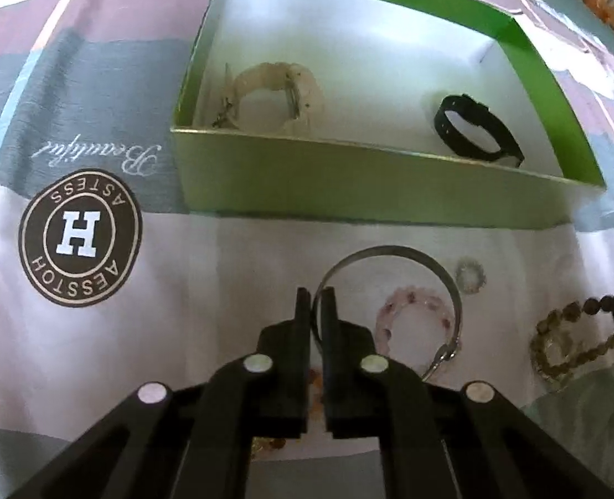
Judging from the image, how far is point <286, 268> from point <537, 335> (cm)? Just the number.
18.6
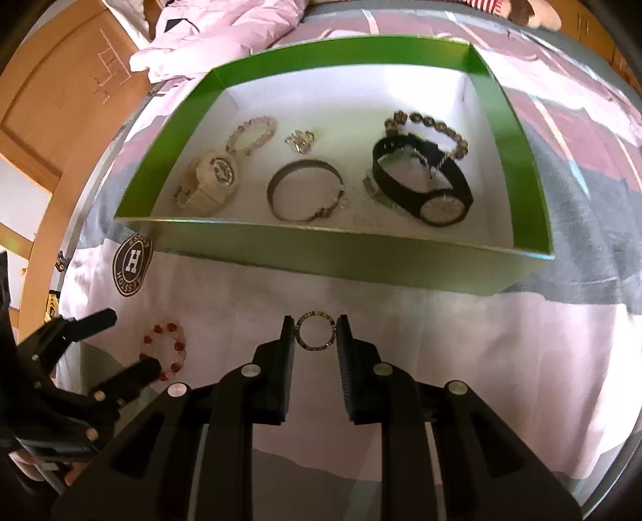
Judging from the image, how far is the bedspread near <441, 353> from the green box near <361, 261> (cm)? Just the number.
7.6
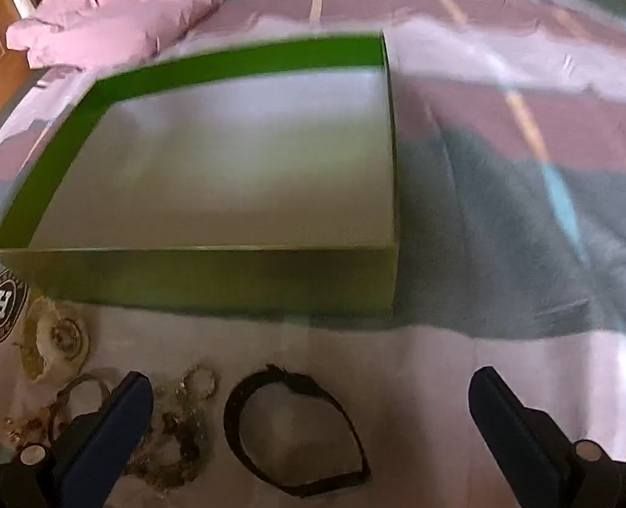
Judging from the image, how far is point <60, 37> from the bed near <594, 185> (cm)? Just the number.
68.4
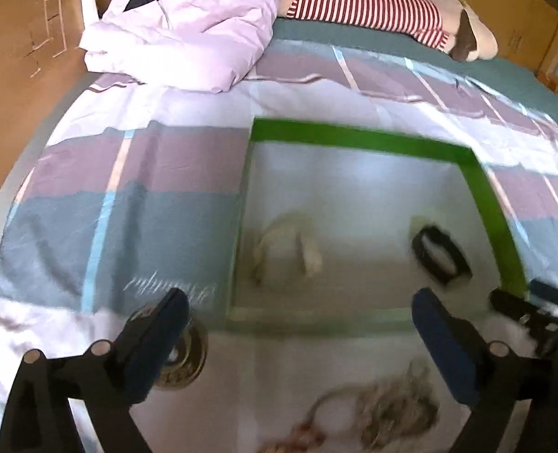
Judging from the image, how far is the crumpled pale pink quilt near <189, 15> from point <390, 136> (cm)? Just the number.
41.9
